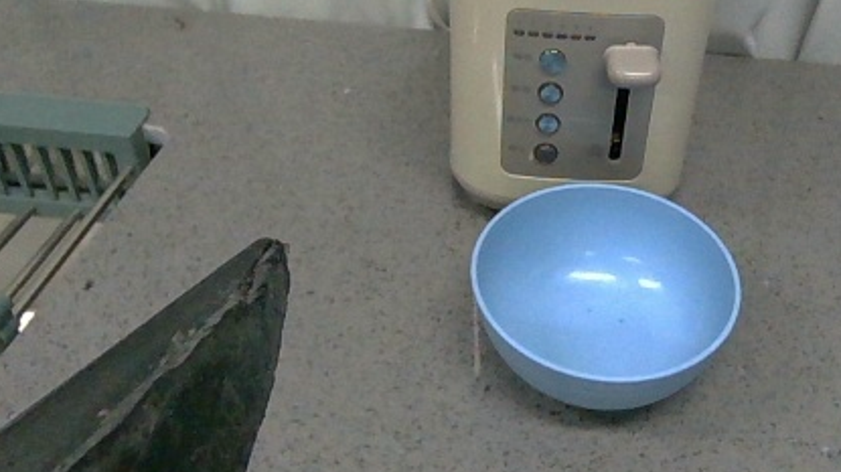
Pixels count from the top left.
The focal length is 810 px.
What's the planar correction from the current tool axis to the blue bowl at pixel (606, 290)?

0.028 m right; 0.248 m down

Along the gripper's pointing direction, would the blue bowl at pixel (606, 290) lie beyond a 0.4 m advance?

no

